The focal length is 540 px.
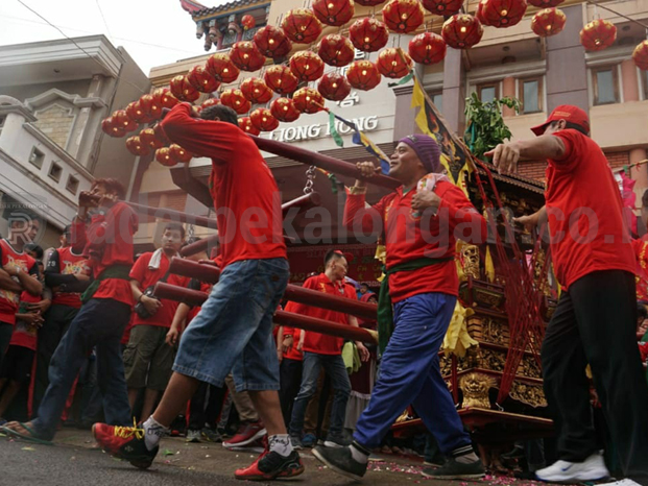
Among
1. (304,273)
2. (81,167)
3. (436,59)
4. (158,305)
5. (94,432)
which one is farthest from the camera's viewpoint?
(81,167)

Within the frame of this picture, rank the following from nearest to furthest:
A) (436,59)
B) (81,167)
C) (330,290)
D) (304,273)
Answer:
(330,290), (436,59), (304,273), (81,167)

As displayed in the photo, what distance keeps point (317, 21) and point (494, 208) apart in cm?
479

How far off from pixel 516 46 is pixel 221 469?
13.7 metres

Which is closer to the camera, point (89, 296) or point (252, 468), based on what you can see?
point (252, 468)

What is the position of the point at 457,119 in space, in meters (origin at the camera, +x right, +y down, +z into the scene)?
(3.23, -3.00, 13.10)

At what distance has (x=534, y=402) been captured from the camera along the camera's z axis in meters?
4.71

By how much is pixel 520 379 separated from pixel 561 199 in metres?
2.67

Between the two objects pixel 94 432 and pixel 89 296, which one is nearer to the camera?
pixel 94 432

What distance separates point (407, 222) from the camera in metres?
2.97

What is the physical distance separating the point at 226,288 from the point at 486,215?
3558 mm

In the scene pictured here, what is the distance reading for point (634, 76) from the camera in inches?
503

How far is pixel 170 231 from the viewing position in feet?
17.7

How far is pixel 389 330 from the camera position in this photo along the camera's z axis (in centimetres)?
307

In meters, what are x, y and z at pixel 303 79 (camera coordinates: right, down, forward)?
(-0.37, -2.89, 9.47)

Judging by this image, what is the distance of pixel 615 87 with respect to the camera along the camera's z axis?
1293 centimetres

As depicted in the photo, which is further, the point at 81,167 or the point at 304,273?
the point at 81,167

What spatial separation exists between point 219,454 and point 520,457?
3.94 m

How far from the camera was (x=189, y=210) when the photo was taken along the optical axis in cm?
1538

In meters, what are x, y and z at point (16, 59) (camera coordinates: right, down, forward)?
(-10.00, -5.95, 17.11)

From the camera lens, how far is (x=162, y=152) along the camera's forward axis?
11082 millimetres

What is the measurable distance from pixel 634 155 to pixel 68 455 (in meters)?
12.6

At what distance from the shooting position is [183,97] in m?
10.5
